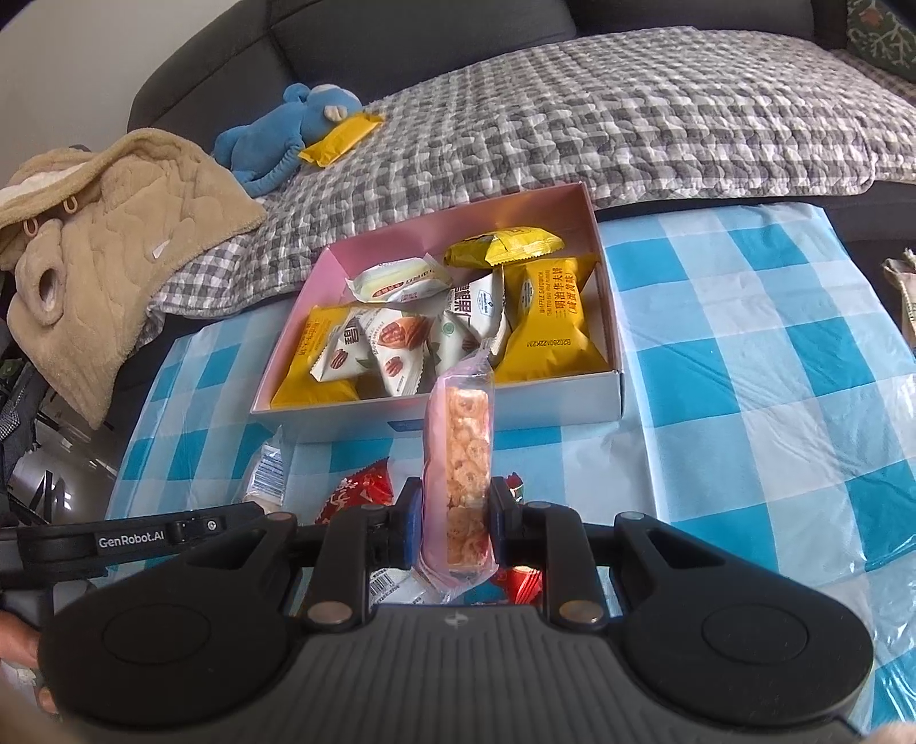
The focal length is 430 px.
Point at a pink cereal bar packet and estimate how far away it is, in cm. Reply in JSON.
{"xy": [461, 458], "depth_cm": 13.5}
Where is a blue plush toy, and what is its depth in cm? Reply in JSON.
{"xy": [292, 126], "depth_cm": 58.3}
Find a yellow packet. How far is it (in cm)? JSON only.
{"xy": [340, 137], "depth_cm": 53.5}
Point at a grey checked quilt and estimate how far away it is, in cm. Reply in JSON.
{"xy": [572, 115], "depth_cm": 33.6}
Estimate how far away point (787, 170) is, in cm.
26.8
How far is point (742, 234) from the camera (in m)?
0.280
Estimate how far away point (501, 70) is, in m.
0.544
